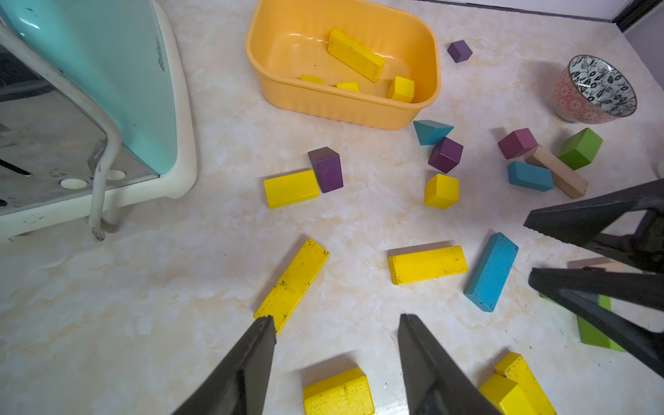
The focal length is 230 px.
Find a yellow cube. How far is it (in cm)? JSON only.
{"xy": [441, 191], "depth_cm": 28.6}
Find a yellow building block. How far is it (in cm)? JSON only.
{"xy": [284, 297], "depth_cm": 23.2}
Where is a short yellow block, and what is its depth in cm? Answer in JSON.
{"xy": [344, 48], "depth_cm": 34.5}
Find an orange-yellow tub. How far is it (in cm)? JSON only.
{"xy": [291, 26], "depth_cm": 35.3}
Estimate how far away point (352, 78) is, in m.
0.356
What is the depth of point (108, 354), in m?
0.207
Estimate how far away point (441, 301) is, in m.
0.270
